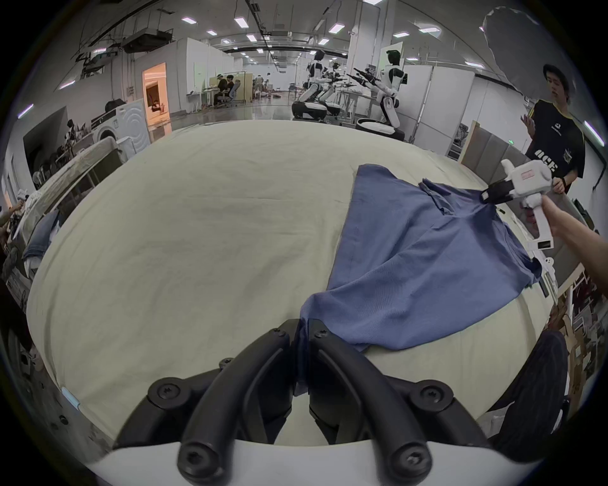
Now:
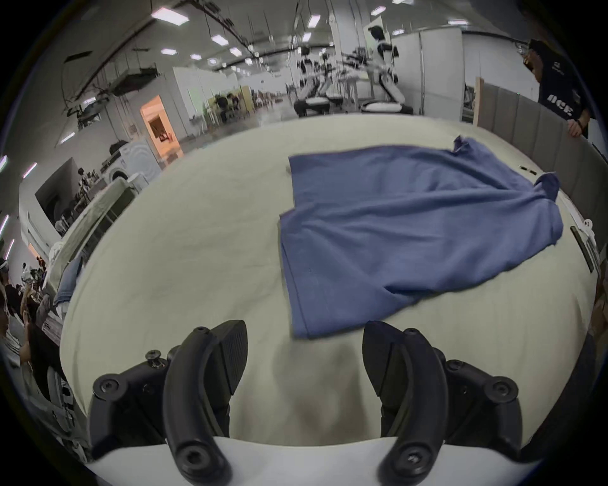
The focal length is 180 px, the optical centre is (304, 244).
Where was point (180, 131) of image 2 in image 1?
[174, 104]
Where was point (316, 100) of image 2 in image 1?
[315, 106]
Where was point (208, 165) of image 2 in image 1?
[217, 143]
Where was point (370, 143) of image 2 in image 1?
[366, 160]
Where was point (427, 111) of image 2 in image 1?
[417, 140]
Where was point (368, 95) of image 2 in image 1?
[365, 112]
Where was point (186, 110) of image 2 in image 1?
[186, 85]
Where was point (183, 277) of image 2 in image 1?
[208, 233]
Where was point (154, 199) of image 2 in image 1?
[156, 163]
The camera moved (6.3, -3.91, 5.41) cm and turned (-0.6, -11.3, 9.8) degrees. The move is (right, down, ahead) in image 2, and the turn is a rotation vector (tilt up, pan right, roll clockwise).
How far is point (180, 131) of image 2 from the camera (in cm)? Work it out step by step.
In image 1: (174, 104)
Lens distortion: too large to triangulate
Depth by eye ≈ 474.6 cm
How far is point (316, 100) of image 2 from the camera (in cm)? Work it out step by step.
In image 1: (315, 106)
Lens distortion: too large to triangulate
Depth by eye ≈ 277.1 cm
